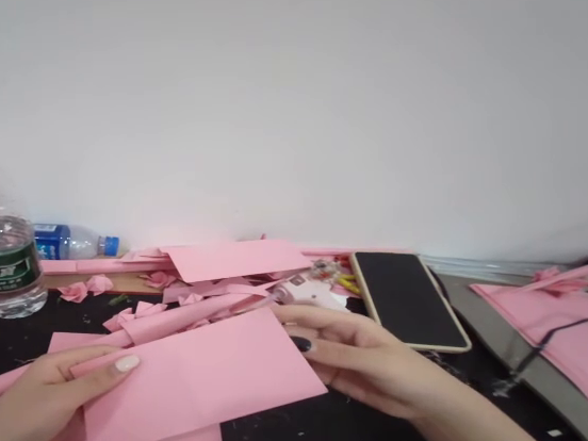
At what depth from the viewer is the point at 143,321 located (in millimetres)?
265

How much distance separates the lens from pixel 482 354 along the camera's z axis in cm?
39.9

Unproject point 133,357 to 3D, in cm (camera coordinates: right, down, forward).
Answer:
(-10.1, 12.2, 19.3)

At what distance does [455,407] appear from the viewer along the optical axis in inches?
9.20

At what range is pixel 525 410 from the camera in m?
0.348

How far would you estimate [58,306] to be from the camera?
275 millimetres

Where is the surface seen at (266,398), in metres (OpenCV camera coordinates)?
(-0.011, 0.139, 0.189)

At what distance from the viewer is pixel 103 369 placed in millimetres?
177

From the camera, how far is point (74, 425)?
168 mm

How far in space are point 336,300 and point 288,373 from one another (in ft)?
0.629

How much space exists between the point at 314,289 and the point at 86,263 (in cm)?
25.3

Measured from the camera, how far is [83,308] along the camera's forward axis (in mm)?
284

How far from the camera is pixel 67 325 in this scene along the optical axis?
0.844ft

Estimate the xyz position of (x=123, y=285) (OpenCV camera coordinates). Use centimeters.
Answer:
(-18.6, 9.6, 34.1)
